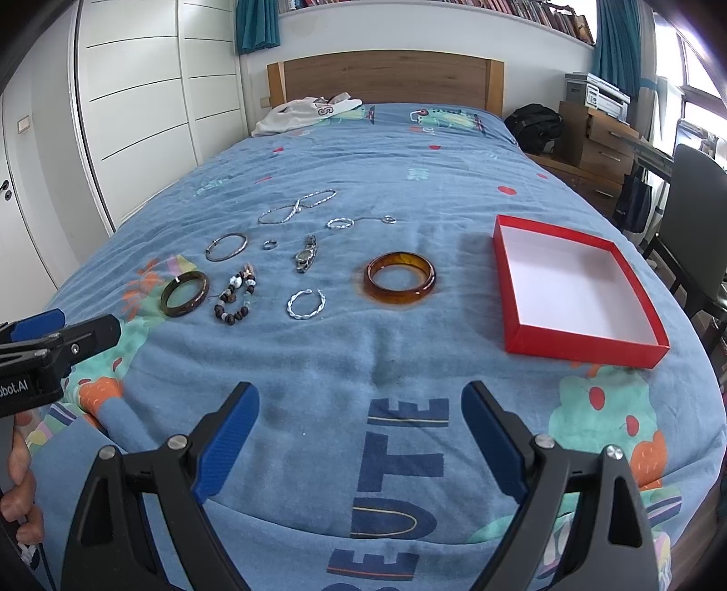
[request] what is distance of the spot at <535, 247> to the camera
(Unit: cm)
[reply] 33.5 centimeters
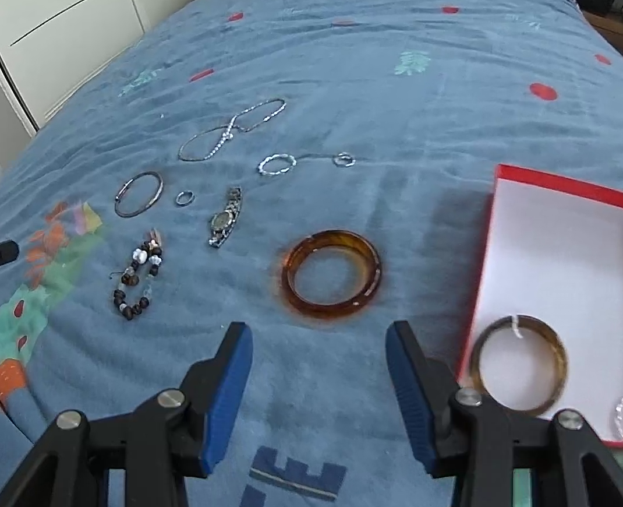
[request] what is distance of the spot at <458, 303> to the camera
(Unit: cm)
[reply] 24.1 centimeters
